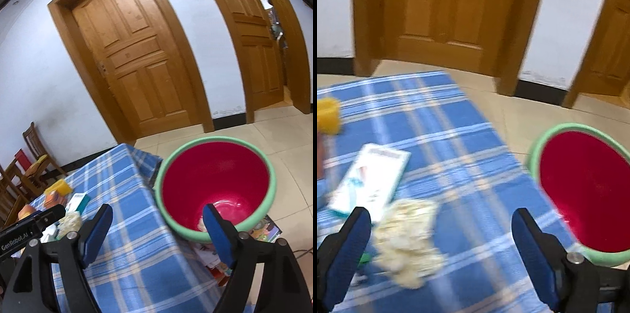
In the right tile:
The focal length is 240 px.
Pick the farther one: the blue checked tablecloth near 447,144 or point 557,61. point 557,61
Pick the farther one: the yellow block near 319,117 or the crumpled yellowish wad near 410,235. the yellow block
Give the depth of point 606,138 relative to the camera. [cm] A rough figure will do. 40 centimeters
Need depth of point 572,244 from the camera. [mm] 230 millimeters
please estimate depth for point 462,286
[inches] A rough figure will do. 7 inches
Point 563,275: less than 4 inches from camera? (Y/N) Y
